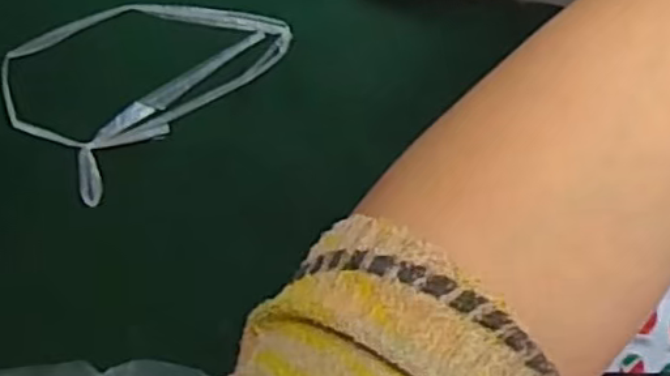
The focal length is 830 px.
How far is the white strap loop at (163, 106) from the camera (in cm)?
46.9
